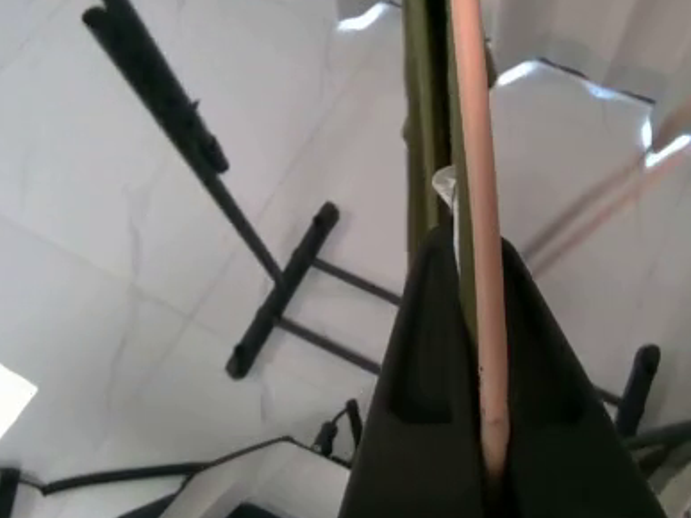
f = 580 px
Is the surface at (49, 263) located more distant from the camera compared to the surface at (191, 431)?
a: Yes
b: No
a
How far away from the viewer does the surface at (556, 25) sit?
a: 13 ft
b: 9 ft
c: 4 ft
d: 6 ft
c
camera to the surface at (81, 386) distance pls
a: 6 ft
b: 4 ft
b
